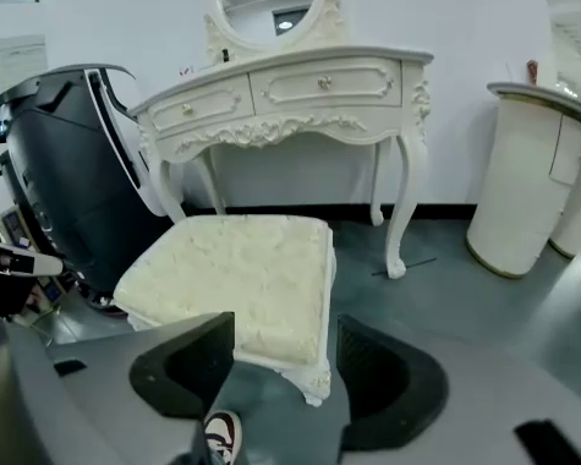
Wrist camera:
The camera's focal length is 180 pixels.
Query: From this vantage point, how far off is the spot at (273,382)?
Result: About 53.3 centimeters.
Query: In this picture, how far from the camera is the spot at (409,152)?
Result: Approximately 44.8 centimeters.
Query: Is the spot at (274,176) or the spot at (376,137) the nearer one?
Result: I'd say the spot at (376,137).
